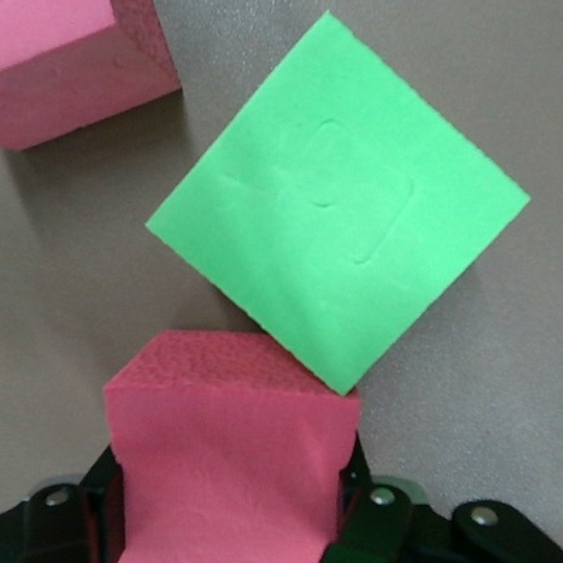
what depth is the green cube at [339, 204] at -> 11.9 cm
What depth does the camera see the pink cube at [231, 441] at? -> 12.5 cm
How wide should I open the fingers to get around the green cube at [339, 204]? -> 5.9 cm
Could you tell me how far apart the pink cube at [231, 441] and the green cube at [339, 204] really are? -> 5.9 cm
